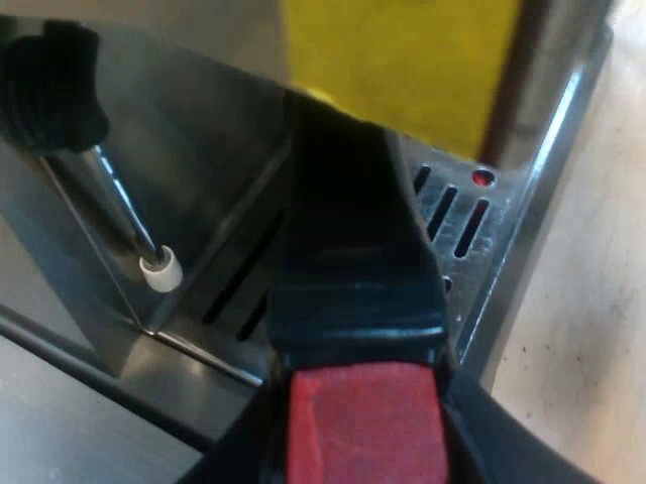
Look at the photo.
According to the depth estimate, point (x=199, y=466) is 3 in from the camera.
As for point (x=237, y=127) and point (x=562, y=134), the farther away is point (x=562, y=134).
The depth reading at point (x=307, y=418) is 3 in.
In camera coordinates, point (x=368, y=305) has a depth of 3 in.
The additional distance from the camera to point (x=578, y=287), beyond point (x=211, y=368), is 4 in.
